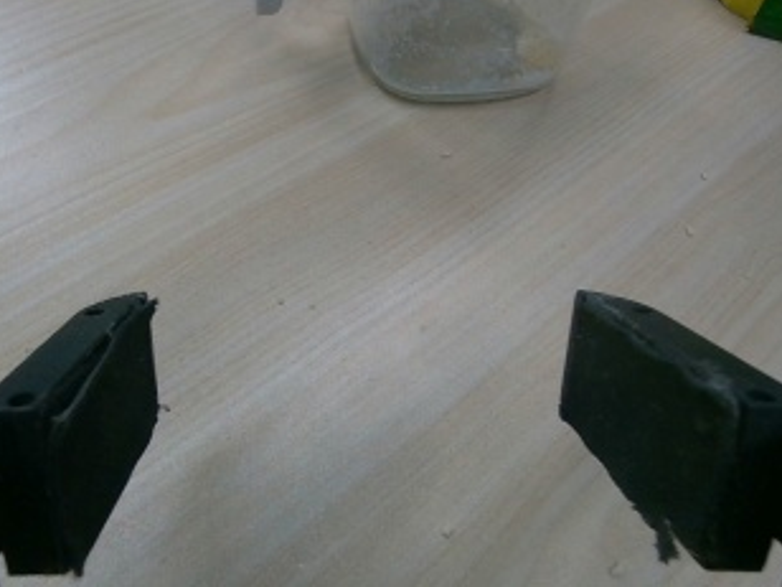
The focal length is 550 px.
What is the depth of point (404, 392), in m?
0.135
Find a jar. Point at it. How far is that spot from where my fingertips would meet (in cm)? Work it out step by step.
Where the fingertips would meet: at (364, 318), depth ≈ 11.4 cm
Jar: at (460, 36), depth ≈ 21.5 cm
Forward = object depth − fingertip depth = 21.5 − 11.4 = 10.1 cm
Right of the fingertips ≈ 4.6 cm
Down from the fingertips ≈ -10.4 cm
Straight-line distance = √(forward² + right² + down²) = √(10.1² + 4.6² + (-10.4)²) = 15.2 cm
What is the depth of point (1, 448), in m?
0.061
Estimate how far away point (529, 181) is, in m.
0.174
